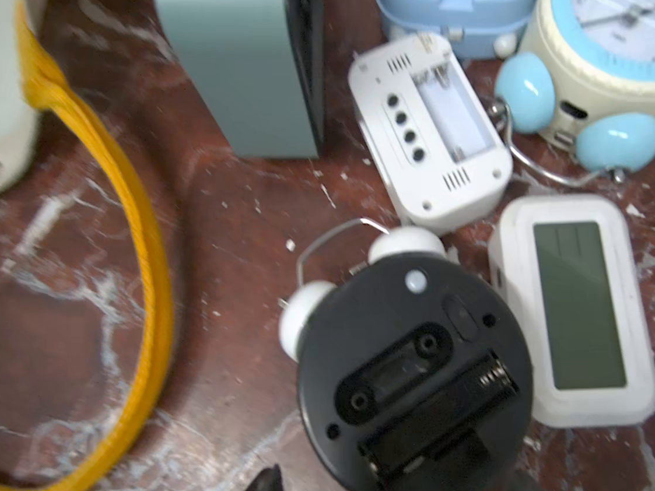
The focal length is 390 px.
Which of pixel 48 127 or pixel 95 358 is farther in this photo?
pixel 48 127

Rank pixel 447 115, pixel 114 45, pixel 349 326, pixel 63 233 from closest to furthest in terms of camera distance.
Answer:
1. pixel 349 326
2. pixel 447 115
3. pixel 63 233
4. pixel 114 45

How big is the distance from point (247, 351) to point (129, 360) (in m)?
0.059

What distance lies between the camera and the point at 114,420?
204mm

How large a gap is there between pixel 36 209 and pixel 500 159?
253 millimetres

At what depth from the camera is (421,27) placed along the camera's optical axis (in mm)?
209

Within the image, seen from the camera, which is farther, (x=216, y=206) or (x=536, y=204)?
(x=216, y=206)

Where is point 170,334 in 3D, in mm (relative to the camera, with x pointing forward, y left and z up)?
(196, 71, -39)

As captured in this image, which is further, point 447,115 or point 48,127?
point 48,127

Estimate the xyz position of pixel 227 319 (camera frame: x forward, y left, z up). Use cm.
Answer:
(20.7, 4.8, -3.5)

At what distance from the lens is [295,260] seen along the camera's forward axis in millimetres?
208

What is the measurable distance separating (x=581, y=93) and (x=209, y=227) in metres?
0.193

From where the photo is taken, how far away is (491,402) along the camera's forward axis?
0.125 m

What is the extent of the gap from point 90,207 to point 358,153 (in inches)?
5.97

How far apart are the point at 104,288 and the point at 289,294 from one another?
9.9cm

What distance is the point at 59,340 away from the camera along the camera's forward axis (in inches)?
8.78

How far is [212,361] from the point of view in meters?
0.202

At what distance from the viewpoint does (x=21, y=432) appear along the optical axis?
0.212 metres

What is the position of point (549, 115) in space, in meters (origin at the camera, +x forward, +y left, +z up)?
(0.168, -0.102, 0.056)

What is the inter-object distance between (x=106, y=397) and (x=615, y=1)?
11.65 inches

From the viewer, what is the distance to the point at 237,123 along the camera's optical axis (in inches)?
7.25

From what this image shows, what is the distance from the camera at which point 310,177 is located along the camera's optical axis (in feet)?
0.728

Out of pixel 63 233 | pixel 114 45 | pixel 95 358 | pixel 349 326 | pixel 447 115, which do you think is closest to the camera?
pixel 349 326
